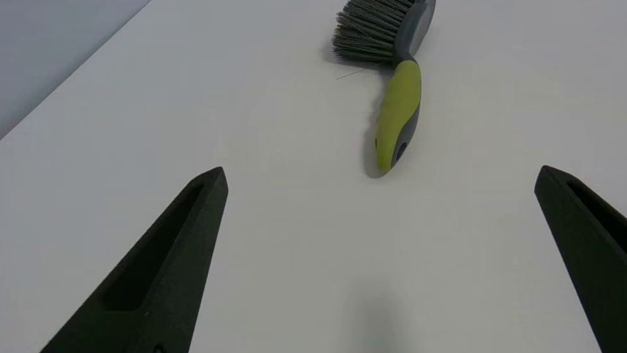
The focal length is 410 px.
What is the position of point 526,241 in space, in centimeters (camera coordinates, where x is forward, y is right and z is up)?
(22.4, 12.4, -3.7)

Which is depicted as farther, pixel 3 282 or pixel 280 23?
pixel 280 23

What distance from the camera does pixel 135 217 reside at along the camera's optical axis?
264 millimetres

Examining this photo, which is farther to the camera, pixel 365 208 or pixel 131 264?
pixel 365 208

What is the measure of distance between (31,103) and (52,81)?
1.34 inches

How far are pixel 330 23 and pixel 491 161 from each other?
0.291 m

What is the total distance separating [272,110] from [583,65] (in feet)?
1.012

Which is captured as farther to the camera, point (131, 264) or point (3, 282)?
point (3, 282)

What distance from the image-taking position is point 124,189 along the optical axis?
0.284 meters

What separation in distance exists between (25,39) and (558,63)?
48.5 cm

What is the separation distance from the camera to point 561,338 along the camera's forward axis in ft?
0.588

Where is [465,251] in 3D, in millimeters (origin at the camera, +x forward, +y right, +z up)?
(223, 87, -43)

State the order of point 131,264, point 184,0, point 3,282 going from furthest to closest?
point 184,0 > point 3,282 > point 131,264

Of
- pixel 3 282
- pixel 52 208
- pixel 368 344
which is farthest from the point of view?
pixel 52 208

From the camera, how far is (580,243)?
89 mm

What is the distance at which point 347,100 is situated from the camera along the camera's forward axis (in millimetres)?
355

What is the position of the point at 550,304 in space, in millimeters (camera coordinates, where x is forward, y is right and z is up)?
(193, 120, -65)

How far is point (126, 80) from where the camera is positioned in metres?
0.406

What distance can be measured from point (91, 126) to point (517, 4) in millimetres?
511

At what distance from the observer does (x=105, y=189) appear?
287 millimetres

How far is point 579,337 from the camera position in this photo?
17.8 cm

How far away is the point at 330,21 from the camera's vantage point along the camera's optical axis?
496mm

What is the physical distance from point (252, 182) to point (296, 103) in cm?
10.3
